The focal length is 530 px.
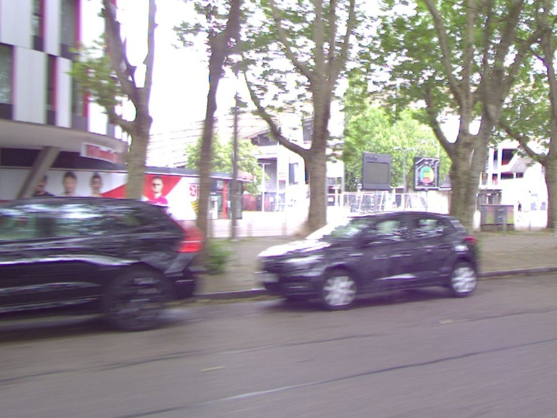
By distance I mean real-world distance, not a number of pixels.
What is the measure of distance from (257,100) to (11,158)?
17.5m

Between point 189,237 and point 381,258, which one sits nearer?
point 189,237

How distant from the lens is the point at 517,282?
1036cm

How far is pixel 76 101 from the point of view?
2625 cm

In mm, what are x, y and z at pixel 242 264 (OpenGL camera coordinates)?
(-783, -1180, -11920)

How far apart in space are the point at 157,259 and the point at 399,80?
64.2ft

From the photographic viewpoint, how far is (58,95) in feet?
80.6

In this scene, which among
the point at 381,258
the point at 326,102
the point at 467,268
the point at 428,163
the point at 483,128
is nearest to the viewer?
the point at 381,258

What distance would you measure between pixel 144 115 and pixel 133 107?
2.37 ft

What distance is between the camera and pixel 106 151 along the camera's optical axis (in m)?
29.5

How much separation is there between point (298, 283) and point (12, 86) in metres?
19.7

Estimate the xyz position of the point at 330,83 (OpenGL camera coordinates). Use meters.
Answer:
(1.91, 4.39, -19.06)

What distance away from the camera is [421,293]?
9144 millimetres

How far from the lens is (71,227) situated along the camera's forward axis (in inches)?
267

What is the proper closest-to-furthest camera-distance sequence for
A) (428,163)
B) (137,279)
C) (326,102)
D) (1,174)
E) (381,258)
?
1. (137,279)
2. (381,258)
3. (326,102)
4. (1,174)
5. (428,163)

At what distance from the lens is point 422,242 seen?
889 cm

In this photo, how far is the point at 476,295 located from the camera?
8604 millimetres

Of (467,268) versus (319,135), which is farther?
(319,135)

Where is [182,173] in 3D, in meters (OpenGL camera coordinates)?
(-7.12, 2.59, -40.14)

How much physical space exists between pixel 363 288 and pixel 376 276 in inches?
11.6

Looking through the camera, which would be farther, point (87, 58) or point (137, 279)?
point (87, 58)

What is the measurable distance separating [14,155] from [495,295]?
101 feet

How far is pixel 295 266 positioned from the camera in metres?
8.02
